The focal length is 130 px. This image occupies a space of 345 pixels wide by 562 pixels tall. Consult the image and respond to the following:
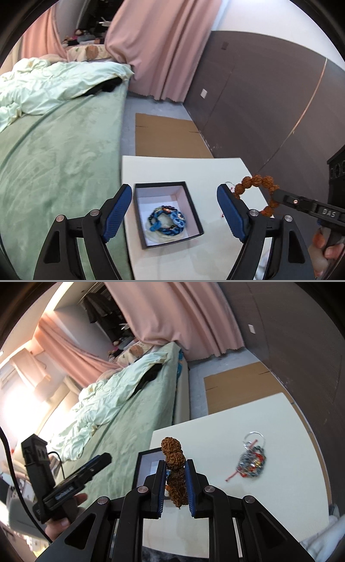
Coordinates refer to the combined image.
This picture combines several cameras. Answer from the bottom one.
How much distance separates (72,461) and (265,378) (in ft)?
5.626

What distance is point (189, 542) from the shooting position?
19.4 centimetres

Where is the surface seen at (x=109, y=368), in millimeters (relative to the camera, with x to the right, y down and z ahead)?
(-968, -915, 1655)

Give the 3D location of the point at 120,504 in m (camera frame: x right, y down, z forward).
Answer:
(-0.034, 0.047, 0.069)

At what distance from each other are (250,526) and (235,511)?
0.058ft

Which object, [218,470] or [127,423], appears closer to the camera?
[218,470]

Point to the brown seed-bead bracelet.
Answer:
(174,467)

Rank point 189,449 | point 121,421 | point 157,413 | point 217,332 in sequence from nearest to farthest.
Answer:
point 189,449 → point 157,413 → point 121,421 → point 217,332

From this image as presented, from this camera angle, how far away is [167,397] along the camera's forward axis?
68.1cm

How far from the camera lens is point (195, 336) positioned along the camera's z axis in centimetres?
124.8

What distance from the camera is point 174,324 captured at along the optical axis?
116.0cm

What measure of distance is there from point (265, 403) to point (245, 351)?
149.4 cm

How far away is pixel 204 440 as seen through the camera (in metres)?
0.336

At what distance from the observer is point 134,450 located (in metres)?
0.459

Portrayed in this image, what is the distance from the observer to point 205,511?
0.066 m

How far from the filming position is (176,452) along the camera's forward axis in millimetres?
130

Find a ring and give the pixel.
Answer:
[252, 459]

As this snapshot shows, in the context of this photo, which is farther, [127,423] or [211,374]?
[211,374]

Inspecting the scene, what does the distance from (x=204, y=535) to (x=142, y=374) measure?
847mm
